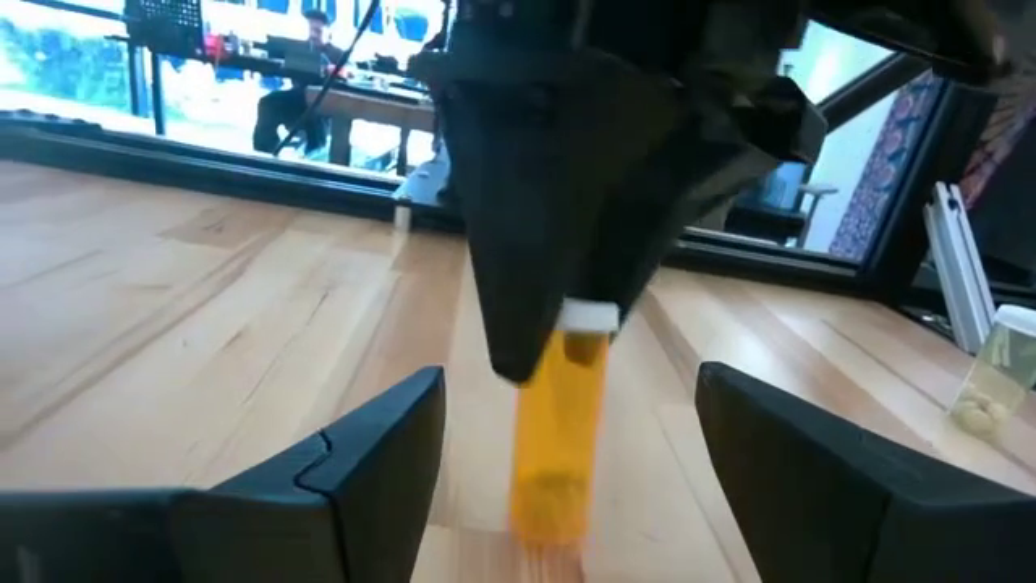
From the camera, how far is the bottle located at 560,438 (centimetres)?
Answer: around 13.9 cm
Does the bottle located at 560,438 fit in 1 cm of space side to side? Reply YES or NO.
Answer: NO
